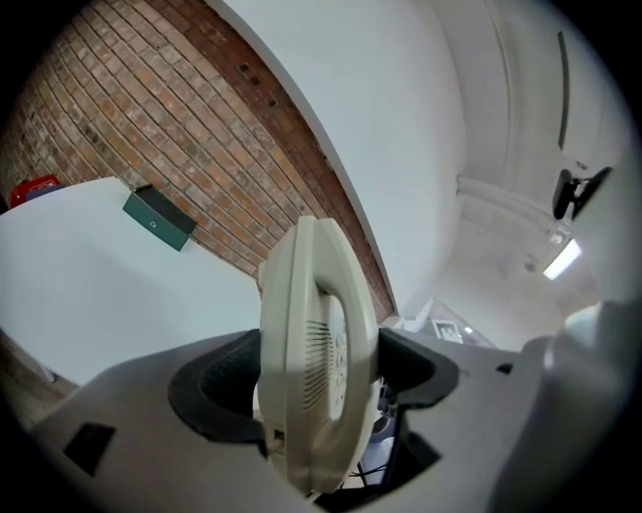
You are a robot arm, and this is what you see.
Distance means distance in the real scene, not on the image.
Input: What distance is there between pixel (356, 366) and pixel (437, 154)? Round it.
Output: 1.46 m
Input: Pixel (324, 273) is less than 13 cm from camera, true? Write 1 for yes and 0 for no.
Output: 1
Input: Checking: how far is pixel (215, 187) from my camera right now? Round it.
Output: 0.49 m
